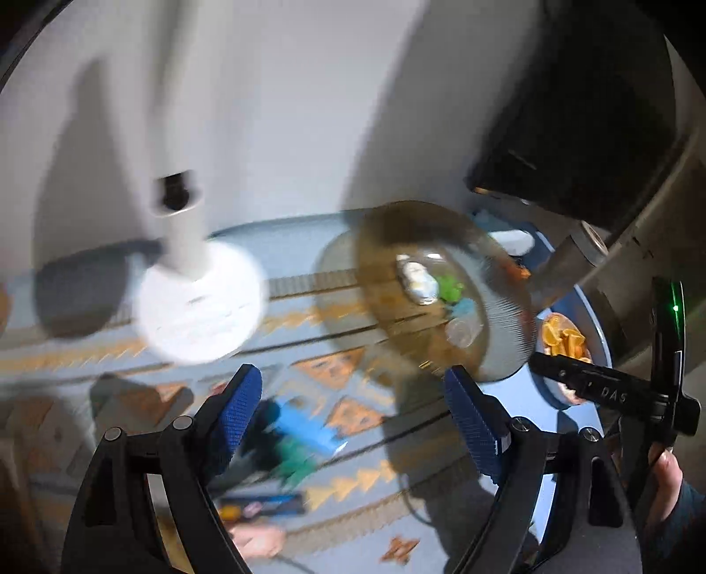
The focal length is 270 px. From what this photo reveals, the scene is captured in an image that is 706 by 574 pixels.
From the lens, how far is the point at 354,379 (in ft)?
0.923

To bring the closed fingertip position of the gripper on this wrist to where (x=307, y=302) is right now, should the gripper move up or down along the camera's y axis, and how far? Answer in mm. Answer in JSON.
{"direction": "up", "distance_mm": 25}

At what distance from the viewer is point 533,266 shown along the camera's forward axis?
491 mm

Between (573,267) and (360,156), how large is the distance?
1.160 ft

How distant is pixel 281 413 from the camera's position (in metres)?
0.229

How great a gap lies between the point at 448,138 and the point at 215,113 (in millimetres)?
297

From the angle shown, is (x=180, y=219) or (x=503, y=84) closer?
(x=180, y=219)

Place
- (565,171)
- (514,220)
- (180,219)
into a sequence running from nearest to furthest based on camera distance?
(180,219) → (565,171) → (514,220)

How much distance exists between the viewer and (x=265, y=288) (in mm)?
312

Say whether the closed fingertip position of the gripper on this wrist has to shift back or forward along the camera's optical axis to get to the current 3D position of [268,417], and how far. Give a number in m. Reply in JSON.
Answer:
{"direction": "forward", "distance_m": 0.093}

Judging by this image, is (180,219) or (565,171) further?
(565,171)

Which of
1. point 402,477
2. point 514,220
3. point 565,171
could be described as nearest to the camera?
point 402,477

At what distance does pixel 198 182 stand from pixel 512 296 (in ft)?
1.485

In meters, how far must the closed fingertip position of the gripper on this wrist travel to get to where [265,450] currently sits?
0.158

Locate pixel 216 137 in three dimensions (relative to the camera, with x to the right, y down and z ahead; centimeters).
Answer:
(-13.7, -16.1, 22.1)

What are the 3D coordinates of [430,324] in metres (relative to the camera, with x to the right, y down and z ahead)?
(0.107, 0.040, 0.348)

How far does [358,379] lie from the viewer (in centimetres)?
28.3

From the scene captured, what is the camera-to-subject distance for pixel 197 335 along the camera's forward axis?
0.241 metres

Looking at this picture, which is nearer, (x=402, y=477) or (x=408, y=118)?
(x=402, y=477)

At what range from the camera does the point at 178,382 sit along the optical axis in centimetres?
22.4

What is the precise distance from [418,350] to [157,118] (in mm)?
352

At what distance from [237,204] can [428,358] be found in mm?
305

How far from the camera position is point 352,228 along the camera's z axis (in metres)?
0.402

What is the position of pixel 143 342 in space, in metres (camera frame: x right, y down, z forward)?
(-0.226, 0.053, 0.230)

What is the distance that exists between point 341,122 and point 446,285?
0.850ft

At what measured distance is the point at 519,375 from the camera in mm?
344

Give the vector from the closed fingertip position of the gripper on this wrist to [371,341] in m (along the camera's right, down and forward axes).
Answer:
(0.026, 0.020, 0.183)
